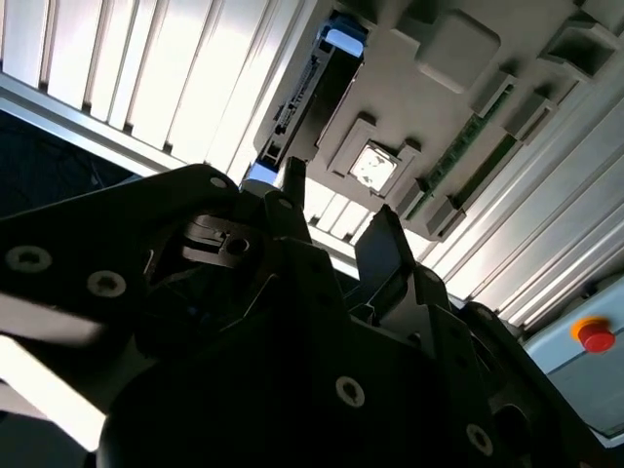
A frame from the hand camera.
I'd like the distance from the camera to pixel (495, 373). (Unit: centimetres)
Approx. 10.4 centimetres
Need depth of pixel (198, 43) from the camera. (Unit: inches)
Approx. 12.5 inches
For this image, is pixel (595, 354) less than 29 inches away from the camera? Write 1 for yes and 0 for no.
1
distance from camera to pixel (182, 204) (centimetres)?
Approx. 9.5 centimetres
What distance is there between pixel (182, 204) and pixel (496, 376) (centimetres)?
Approx. 9.4 centimetres
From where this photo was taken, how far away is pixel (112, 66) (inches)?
Approx. 13.1 inches
